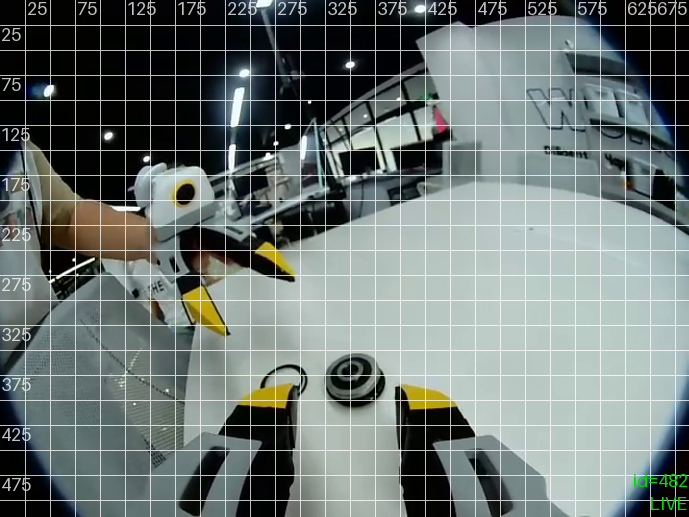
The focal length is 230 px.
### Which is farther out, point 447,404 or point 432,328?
Point 432,328.

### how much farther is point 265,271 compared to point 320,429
Roughly 8.1 cm.

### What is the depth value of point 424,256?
Roughly 34.1 cm.

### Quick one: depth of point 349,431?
Roughly 12.9 cm.

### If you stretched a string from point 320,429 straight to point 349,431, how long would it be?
Roughly 2.1 cm.

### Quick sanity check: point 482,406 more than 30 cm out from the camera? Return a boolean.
False

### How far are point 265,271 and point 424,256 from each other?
Roughly 23.9 cm.

